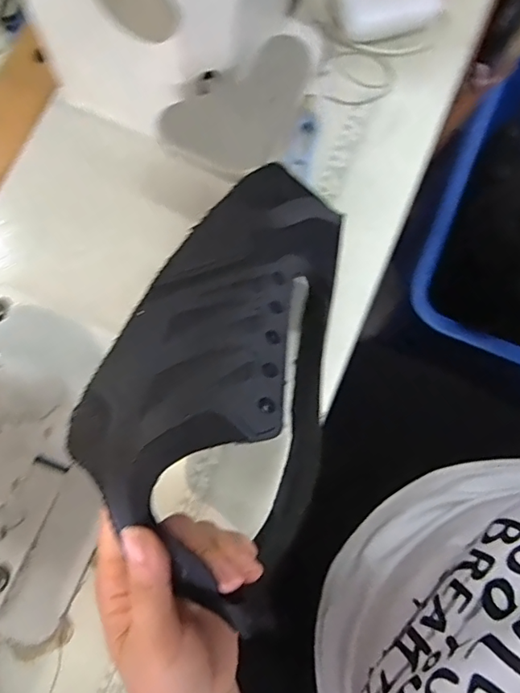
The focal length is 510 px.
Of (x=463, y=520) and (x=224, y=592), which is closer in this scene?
(x=224, y=592)

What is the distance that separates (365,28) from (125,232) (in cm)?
26.3

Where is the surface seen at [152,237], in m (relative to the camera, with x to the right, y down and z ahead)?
(-0.082, -0.083, 0.389)

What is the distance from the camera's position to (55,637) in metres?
0.34

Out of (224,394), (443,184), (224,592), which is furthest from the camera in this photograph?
(443,184)

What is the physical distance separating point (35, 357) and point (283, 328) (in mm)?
193

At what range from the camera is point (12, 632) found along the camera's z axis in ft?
1.10

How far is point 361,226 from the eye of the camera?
0.40 metres

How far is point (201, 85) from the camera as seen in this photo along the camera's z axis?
328mm

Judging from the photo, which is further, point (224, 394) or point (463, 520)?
point (463, 520)

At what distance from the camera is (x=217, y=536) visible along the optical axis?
0.24 metres

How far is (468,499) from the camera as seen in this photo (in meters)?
0.40

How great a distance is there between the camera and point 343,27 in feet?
1.39

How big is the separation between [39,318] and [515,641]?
13.31 inches

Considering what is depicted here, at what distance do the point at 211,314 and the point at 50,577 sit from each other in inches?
8.68

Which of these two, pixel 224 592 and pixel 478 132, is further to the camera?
pixel 478 132

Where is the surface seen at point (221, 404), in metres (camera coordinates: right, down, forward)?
(-0.017, 0.027, 0.234)

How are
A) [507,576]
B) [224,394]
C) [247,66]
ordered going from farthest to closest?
1. [247,66]
2. [507,576]
3. [224,394]

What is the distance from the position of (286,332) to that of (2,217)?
24.9 centimetres

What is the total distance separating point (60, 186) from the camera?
15.25 inches

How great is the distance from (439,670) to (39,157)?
0.42 m

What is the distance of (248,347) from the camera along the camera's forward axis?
0.836 ft

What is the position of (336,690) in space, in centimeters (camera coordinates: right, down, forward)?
(5.9, 26.5, 39.4)
